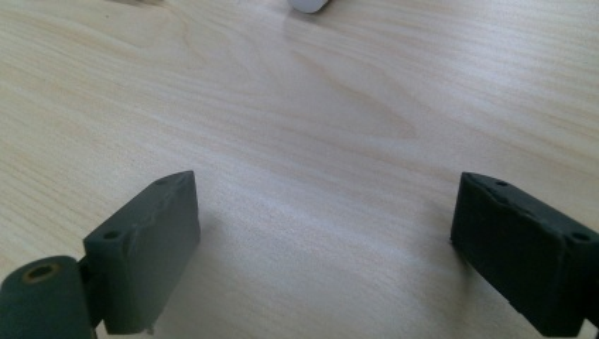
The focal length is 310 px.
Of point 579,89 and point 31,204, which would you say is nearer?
point 31,204

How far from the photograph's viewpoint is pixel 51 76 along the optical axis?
0.14 meters

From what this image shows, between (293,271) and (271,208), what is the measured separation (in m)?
0.02

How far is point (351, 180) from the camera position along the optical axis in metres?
0.11

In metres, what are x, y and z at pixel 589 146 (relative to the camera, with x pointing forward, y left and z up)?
(0.118, -0.112, 0.009)

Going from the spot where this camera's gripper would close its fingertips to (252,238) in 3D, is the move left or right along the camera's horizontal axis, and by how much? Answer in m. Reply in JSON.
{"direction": "left", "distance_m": 0.024}

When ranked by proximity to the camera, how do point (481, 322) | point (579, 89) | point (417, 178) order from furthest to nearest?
point (579, 89), point (417, 178), point (481, 322)

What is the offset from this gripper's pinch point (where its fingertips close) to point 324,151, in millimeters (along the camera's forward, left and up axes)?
(4, -1, 13)

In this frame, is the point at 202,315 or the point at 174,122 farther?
the point at 174,122

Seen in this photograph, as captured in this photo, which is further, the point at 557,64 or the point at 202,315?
the point at 557,64

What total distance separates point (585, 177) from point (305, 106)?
0.351 ft

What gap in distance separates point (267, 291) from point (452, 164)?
8.0cm

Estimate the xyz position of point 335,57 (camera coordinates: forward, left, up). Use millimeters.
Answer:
(140, -17, 51)

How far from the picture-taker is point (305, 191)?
0.357 feet

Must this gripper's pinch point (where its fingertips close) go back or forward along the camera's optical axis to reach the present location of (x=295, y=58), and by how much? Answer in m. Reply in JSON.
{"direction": "forward", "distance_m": 0.027}

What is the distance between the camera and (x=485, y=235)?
0.08 meters

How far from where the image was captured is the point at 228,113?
0.12m

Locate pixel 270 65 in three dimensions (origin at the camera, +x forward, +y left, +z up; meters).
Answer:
(0.138, 0.013, 0.046)

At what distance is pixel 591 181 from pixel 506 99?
0.140 ft

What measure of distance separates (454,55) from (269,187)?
10.6 cm

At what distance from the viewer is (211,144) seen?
0.12m

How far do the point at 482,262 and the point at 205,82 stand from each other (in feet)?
0.39

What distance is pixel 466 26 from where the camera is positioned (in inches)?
5.95

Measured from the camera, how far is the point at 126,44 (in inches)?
5.70

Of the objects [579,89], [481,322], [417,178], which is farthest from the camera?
[579,89]

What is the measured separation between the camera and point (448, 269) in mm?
96

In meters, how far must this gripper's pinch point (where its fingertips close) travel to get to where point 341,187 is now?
0.007
